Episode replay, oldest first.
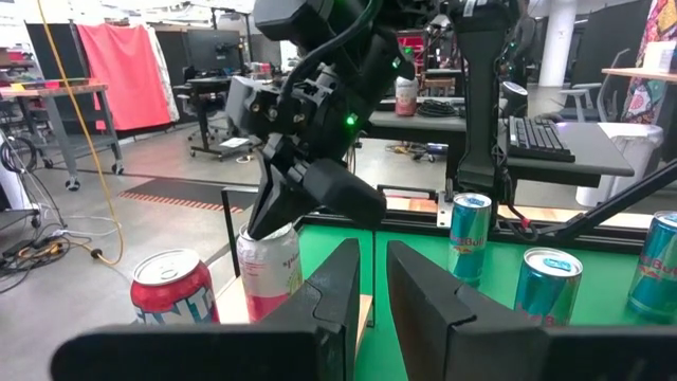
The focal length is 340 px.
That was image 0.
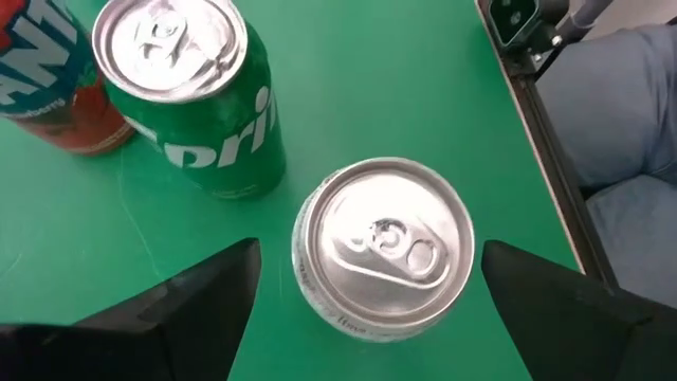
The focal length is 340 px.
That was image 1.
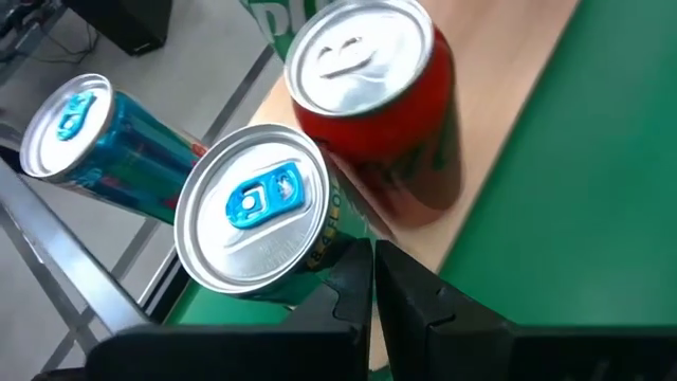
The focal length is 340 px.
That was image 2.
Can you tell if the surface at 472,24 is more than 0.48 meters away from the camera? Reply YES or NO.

NO

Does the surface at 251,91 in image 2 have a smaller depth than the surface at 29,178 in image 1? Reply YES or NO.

NO

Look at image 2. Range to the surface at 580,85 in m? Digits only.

0.25

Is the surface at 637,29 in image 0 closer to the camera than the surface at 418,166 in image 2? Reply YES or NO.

NO

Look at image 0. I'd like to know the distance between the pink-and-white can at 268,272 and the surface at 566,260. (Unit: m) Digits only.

0.31

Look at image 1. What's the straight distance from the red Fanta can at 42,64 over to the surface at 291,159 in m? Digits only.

0.14

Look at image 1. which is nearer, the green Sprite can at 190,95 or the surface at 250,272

surface at 250,272

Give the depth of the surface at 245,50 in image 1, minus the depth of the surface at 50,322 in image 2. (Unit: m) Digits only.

-1.42

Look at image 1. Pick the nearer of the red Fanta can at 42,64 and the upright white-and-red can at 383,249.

upright white-and-red can

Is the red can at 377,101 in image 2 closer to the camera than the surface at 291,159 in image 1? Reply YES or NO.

YES

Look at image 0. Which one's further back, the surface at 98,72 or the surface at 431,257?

surface at 98,72

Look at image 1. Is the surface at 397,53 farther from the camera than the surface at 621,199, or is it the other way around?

surface at 621,199

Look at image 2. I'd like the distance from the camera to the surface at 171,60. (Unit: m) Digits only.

1.92

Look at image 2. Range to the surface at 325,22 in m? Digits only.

0.13

